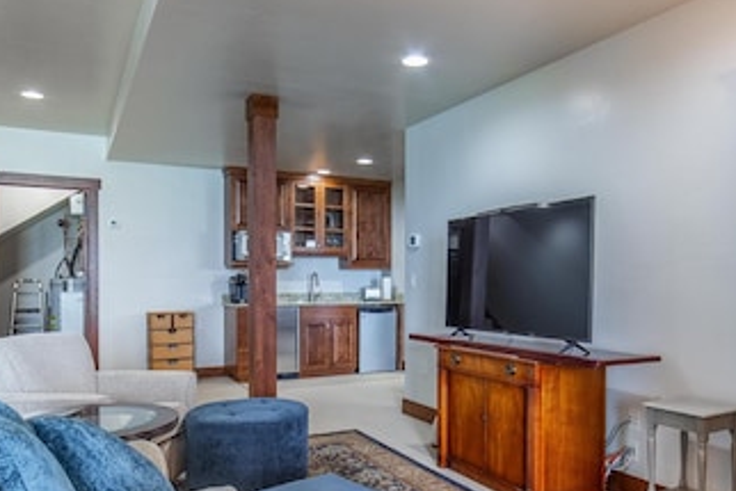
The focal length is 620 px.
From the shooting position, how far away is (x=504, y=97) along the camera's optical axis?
415 cm

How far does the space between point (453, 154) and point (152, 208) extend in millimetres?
3891

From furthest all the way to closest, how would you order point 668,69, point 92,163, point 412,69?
point 92,163 > point 412,69 > point 668,69

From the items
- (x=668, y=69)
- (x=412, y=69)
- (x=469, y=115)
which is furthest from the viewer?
(x=469, y=115)

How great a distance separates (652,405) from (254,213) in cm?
273

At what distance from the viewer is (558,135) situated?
3688mm

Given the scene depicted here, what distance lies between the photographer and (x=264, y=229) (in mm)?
4215

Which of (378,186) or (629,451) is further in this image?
(378,186)

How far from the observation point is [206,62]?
12.3 ft

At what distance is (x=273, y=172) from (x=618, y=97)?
229cm

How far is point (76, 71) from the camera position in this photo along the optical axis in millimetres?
4692

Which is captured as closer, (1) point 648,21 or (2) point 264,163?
(1) point 648,21

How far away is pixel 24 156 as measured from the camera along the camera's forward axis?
256 inches

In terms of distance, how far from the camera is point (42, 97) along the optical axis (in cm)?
539

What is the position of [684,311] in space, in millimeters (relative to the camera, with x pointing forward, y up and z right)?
(2865, -321, 1529)

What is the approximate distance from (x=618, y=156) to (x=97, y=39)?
324cm

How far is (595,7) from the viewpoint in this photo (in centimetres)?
295

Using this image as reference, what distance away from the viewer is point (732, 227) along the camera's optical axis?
2.66m

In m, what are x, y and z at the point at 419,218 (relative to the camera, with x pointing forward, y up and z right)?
(5.12, 0.22, 0.44)

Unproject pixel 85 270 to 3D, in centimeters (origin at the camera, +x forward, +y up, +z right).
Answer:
(683, -28, -298)

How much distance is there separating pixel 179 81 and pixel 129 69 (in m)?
0.40

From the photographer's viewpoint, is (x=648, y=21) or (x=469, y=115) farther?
(x=469, y=115)

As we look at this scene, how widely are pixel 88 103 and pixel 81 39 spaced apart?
1.60 meters
